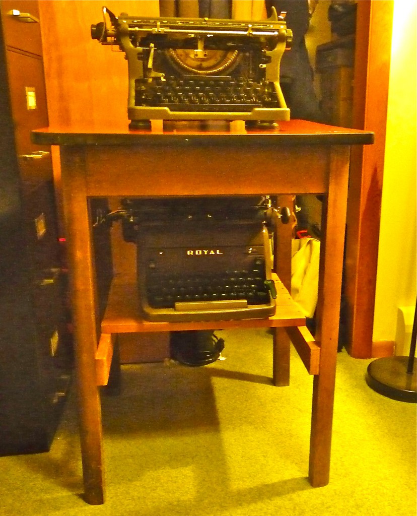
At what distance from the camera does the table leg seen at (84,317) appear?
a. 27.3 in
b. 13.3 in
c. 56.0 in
c
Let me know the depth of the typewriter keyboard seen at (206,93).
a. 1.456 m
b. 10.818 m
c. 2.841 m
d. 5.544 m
a
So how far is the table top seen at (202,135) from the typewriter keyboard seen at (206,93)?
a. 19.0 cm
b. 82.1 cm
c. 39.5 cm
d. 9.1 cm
a
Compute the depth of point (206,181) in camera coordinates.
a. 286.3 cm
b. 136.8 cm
b
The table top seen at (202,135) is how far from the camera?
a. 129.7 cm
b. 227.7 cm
a
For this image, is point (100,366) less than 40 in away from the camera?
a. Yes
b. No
b
